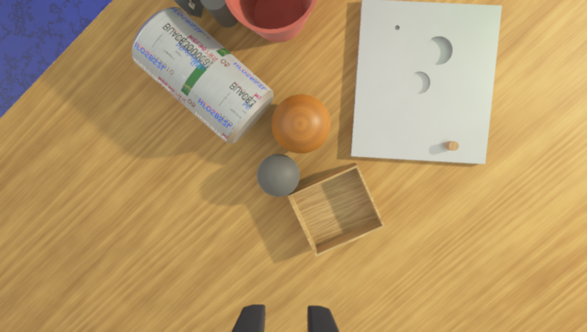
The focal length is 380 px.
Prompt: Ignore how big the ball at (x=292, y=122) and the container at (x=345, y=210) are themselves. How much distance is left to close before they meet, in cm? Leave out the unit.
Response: 3.0

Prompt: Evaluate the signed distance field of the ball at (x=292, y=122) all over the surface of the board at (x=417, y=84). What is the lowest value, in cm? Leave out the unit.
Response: 2.7

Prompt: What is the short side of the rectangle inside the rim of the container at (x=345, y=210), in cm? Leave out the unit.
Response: 6.3

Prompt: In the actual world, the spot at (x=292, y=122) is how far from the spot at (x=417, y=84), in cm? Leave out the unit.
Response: 13.9

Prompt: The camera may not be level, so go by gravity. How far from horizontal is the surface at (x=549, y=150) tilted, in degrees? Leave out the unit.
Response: 0

